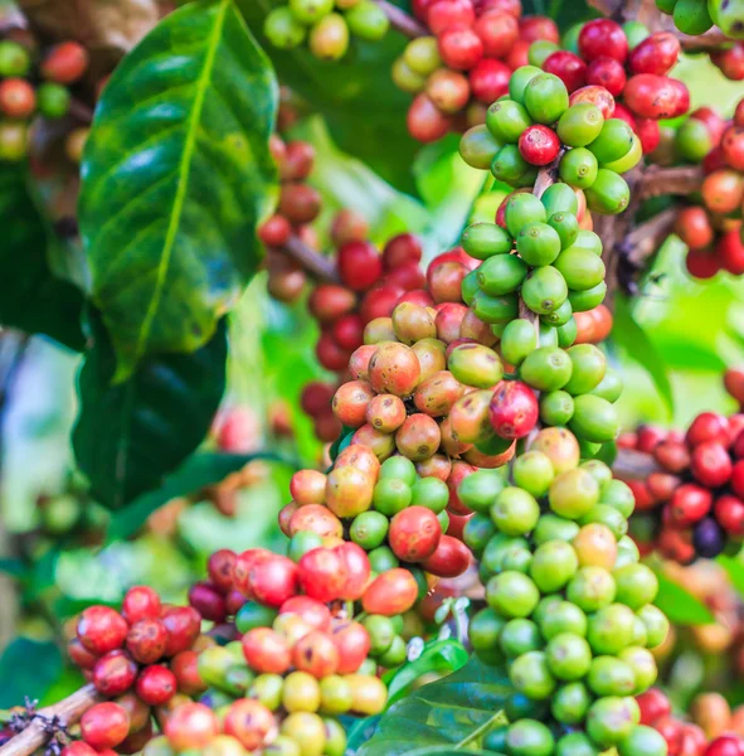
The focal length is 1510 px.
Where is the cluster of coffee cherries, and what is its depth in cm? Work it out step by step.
Pixel: (550, 295)
Edge pixels: (515, 194), (596, 449)
Apparent size = sqrt((596 - 515)^2 + (449 - 194)^2) = 268 px
True size ≈ 7.0 cm
Depth = focal length * true size / apparent size = 1510 * 7.0 / 268 = 39.4 cm
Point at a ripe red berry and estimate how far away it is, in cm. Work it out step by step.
Pixel: (514, 410)
Edge pixels: (512, 437), (515, 381)
Apparent size = sqrt((515 - 512)^2 + (437 - 381)^2) = 56 px
True size ≈ 1.4 cm
Depth = focal length * true size / apparent size = 1510 * 1.4 / 56 = 37.8 cm
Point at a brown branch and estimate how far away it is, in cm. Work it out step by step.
Pixel: (670, 180)
Edge pixels: (636, 187), (703, 175)
Apparent size = sqrt((703 - 636)^2 + (187 - 175)^2) = 68 px
True size ≈ 2.3 cm
Depth = focal length * true size / apparent size = 1510 * 2.3 / 68 = 51.1 cm
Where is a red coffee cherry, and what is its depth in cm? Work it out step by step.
Pixel: (190, 726)
Edge pixels: (165, 733), (217, 720)
Apparent size = sqrt((217 - 165)^2 + (733 - 720)^2) = 54 px
True size ≈ 1.3 cm
Depth = focal length * true size / apparent size = 1510 * 1.3 / 54 = 36.4 cm
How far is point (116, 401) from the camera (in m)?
0.590
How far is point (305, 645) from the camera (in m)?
0.362
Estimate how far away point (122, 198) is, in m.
0.529
